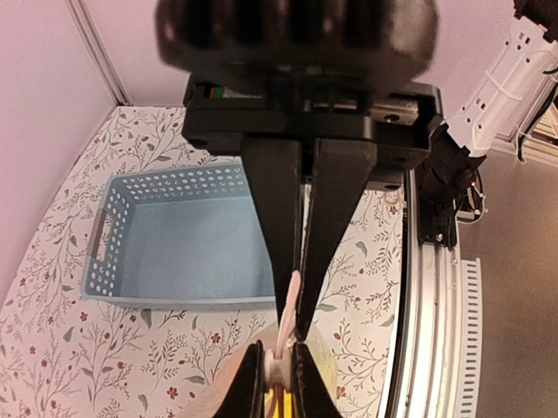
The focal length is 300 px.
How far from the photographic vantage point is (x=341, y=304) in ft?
1.31

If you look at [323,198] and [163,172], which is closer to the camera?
[323,198]

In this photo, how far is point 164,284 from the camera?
42.6 cm

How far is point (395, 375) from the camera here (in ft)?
1.11

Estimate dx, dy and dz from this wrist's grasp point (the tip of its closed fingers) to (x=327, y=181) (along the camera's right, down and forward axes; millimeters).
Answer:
(16, -59, 1)

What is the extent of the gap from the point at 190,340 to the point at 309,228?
0.36 metres

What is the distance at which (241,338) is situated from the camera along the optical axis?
1.251ft

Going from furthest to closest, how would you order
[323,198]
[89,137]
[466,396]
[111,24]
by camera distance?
[89,137], [111,24], [466,396], [323,198]

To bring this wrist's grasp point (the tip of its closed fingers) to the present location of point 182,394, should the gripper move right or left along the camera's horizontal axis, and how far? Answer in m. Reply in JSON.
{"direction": "left", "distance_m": 0.130}

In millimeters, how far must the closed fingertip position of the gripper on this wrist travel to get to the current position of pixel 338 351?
318

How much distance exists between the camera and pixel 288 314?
9.8 centimetres

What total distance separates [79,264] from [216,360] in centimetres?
30.6

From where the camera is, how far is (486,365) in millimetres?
321

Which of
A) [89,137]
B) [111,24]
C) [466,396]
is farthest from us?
[89,137]

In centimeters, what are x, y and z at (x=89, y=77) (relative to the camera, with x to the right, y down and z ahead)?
(-46.4, -31.8, 59.0)

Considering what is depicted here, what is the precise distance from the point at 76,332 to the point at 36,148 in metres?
0.39

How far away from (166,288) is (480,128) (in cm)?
49.3

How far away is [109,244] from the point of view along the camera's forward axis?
41.8cm

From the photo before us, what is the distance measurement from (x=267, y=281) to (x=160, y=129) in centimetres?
41.9

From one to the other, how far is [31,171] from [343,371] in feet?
2.27

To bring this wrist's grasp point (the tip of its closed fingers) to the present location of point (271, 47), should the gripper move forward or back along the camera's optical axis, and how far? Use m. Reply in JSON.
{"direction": "back", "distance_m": 0.057}

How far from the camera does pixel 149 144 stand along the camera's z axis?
0.59 metres

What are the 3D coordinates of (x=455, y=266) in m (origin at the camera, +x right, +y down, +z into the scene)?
(0.286, 0.097, 0.409)

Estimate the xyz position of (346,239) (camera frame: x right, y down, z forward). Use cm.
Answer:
(10.9, 5.3, 45.1)

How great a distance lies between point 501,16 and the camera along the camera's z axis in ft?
1.17

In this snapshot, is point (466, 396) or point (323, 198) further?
point (466, 396)
